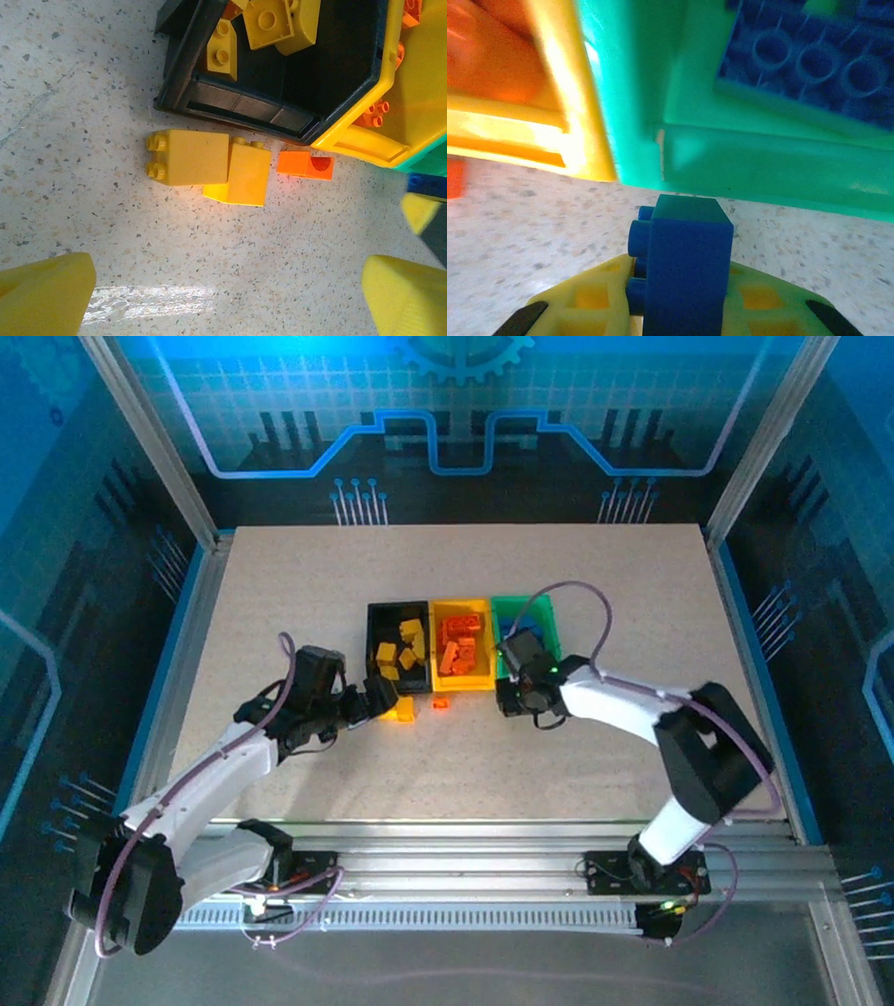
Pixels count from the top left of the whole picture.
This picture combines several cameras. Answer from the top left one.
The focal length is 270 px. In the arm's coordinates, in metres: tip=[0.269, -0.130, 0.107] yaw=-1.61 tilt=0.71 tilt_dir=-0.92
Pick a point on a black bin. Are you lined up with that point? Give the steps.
Black bin: at (237, 108)
Going straight down, the gripper lands at: (144, 214)
Gap right in the image ≈ 0.044 m
Gap up in the image ≈ 0.067 m
Image right, in the arm's axes = (cos(yaw), sin(yaw)) = (cos(-1.61), sin(-1.61)) = (-0.039, -0.999)
Image up, in the arm's axes = (-sin(yaw), cos(yaw)) = (0.999, -0.039)
Move = gap right * image right + gap up * image up = 0.044 * (-0.039, -0.999) + 0.067 * (0.999, -0.039) = (0.065, -0.047) m
New position = tip + move = (0.269, -0.130) + (0.065, -0.047) = (0.334, -0.177) m
Length of the move = sqrt(0.065^2 + (-0.047)^2) = 0.080 m
Lined up (within 0.02 m)? 0.080 >= 0.02, so no
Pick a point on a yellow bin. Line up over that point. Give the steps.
Yellow bin: at (363, 140)
Going straight down, the gripper lands at: (144, 214)
Gap right in the image ≈ 0.164 m
Gap up in the image ≈ 0.051 m
Image right, in the arm's axes = (cos(yaw), sin(yaw)) = (cos(-1.61), sin(-1.61)) = (-0.039, -0.999)
Image up, in the arm's axes = (-sin(yaw), cos(yaw)) = (0.999, -0.039)
Move = gap right * image right + gap up * image up = 0.164 * (-0.039, -0.999) + 0.051 * (0.999, -0.039) = (0.045, -0.166) m
New position = tip + move = (0.269, -0.130) + (0.045, -0.166) = (0.314, -0.296) m
Length of the move = sqrt(0.045^2 + (-0.166)^2) = 0.172 m
Lined up already (within 0.02 m)? 0.172 >= 0.02, so no
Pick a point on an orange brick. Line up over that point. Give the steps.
Orange brick: at (305, 164)
Going straight down, the gripper lands at: (144, 214)
Gap right in the image ≈ 0.112 m
Gap up in the image ≈ 0.031 m
Image right, in the arm's axes = (cos(yaw), sin(yaw)) = (cos(-1.61), sin(-1.61)) = (-0.039, -0.999)
Image up, in the arm's axes = (-sin(yaw), cos(yaw)) = (0.999, -0.039)
Move = gap right * image right + gap up * image up = 0.112 * (-0.039, -0.999) + 0.031 * (0.999, -0.039) = (0.027, -0.113) m
New position = tip + move = (0.269, -0.130) + (0.027, -0.113) = (0.296, -0.243) m
Length of the move = sqrt(0.027^2 + (-0.113)^2) = 0.116 m
Lined up already (within 0.02 m)? 0.116 >= 0.02, so no
